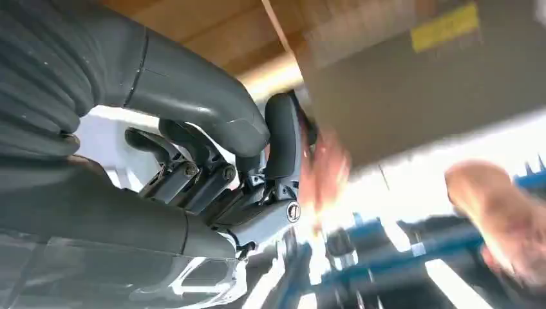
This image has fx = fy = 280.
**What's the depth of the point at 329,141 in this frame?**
32.0 cm

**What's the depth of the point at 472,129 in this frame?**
27.1 cm

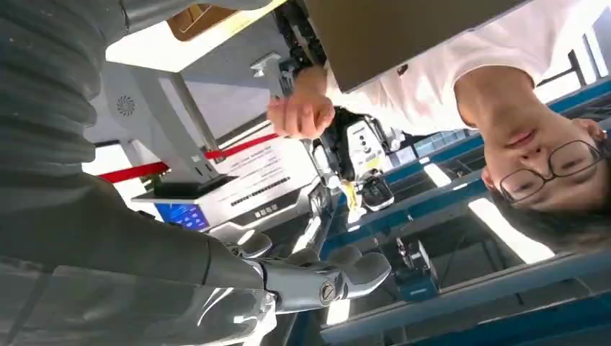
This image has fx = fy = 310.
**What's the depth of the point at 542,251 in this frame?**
230.3 cm

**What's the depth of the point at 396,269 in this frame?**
235.5 cm

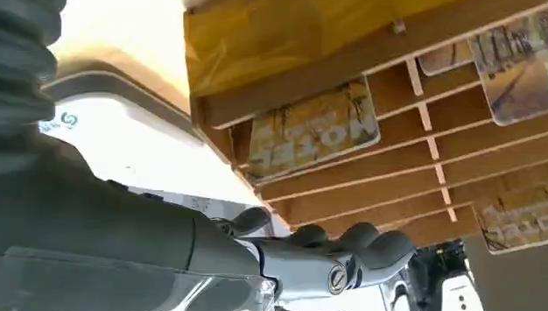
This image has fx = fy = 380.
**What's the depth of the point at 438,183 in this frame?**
21.7 cm

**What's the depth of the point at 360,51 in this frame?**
15.9 cm

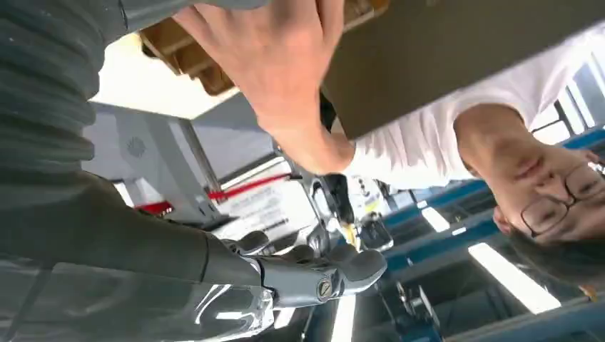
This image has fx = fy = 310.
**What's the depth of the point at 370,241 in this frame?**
226.2 cm

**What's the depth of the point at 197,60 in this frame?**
26.4 cm

